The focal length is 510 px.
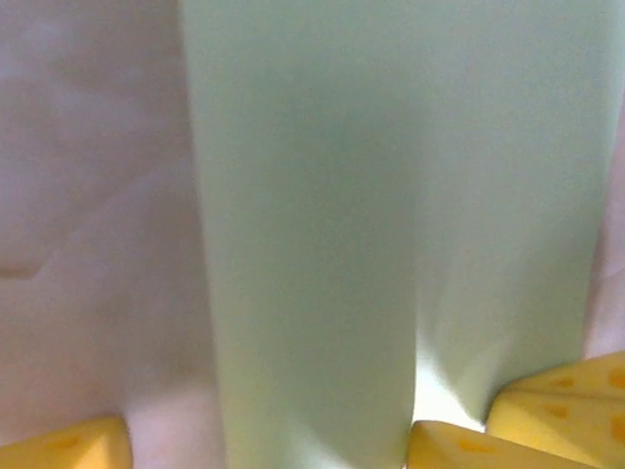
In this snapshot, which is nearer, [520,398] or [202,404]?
[202,404]

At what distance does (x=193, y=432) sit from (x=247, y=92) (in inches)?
2.49

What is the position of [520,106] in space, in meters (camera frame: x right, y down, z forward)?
(0.038, -0.023, 0.099)

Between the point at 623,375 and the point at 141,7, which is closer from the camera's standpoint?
the point at 141,7

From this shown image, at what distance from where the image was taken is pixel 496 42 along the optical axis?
9.3 centimetres

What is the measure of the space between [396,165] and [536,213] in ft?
0.12

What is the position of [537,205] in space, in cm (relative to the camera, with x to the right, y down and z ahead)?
(4.6, -0.6, 10.8)

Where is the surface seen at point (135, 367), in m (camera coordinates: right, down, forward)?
(-0.031, 0.023, 0.086)

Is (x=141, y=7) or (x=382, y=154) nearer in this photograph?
(x=141, y=7)

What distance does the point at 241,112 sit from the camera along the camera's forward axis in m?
0.08

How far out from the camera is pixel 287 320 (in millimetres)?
95

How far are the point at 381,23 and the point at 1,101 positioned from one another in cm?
5.8

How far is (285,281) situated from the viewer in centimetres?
9.2

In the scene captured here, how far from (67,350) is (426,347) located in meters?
0.07

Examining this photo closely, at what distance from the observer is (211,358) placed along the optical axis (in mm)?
91

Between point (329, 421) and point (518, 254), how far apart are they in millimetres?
53

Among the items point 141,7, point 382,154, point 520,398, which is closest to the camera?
point 141,7

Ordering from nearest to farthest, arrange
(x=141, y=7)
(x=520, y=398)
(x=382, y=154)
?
(x=141, y=7)
(x=382, y=154)
(x=520, y=398)

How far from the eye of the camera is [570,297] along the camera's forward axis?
0.12 metres

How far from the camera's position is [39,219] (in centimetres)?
7.3

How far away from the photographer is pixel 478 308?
11.2 centimetres

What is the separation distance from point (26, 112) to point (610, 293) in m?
0.13

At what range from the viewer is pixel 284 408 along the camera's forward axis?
0.10 meters
